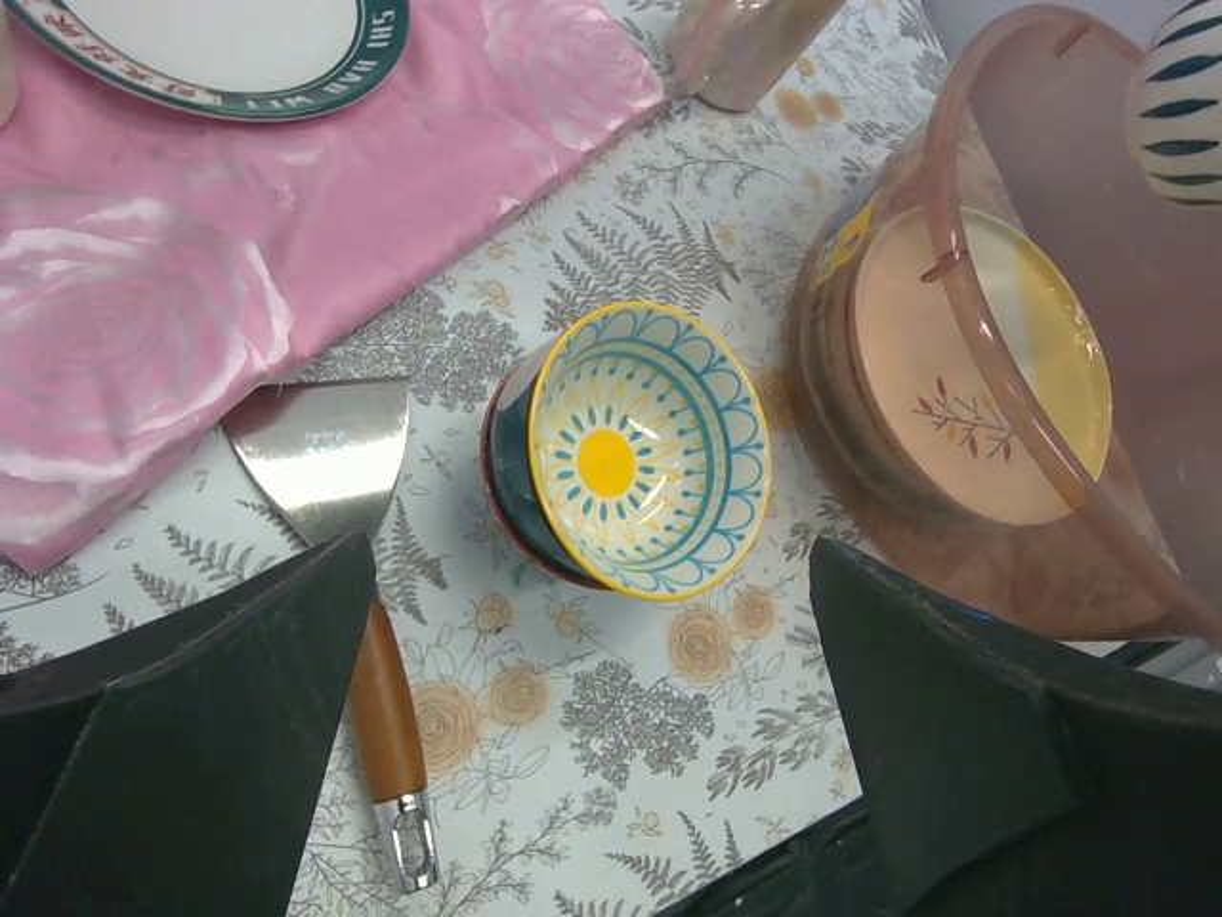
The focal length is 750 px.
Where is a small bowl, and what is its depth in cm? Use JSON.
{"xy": [652, 453], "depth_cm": 35.6}
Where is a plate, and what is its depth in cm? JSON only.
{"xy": [252, 58], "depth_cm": 37.9}
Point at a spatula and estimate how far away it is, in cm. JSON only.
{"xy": [319, 447], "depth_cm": 34.0}
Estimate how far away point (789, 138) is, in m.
0.573
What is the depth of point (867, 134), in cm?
62.2
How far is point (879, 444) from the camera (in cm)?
43.2
